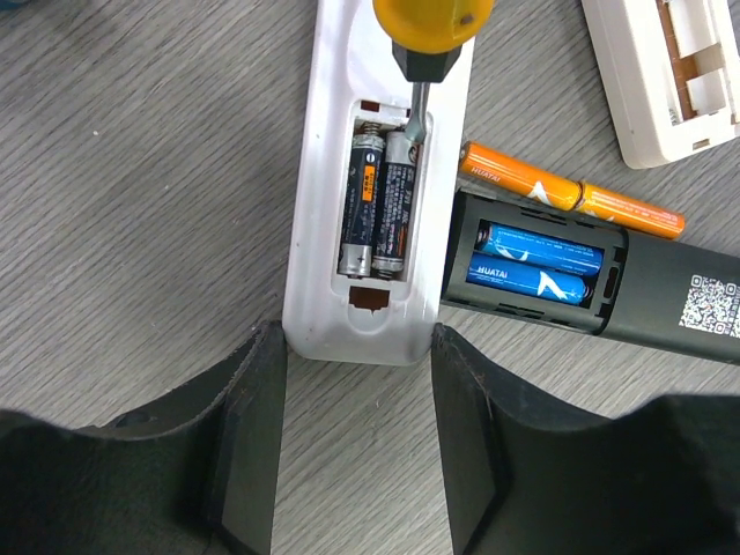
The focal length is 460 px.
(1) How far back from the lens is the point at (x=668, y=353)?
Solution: It's 7.0 in away.
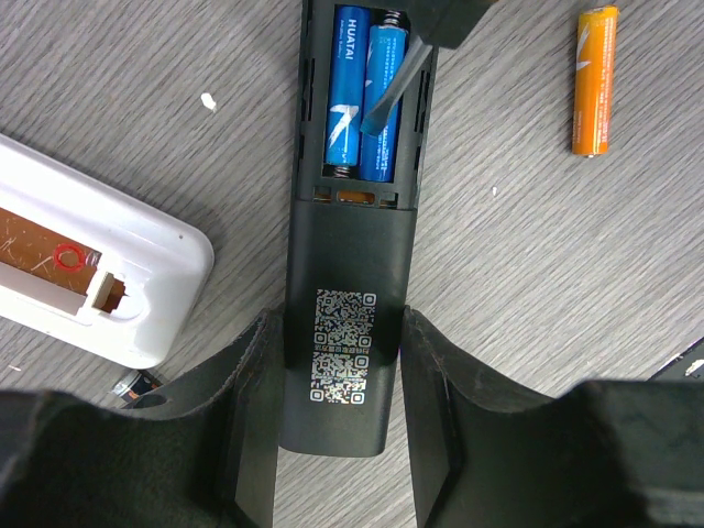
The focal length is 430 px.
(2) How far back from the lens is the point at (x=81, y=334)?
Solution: It's 5.0 in away.
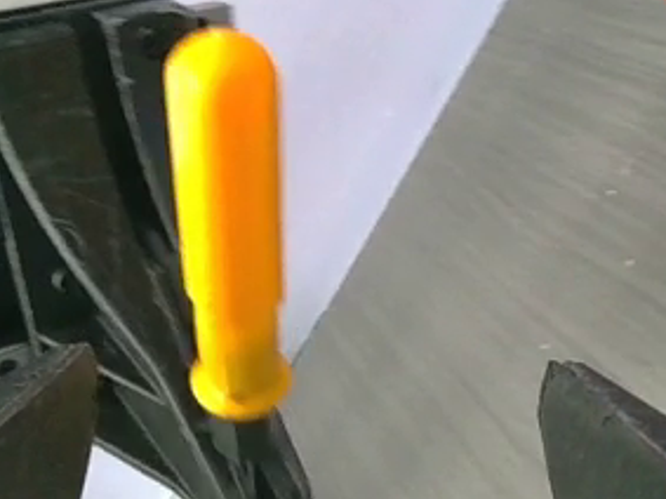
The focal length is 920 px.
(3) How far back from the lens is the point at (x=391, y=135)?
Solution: It's 32.6 in away.
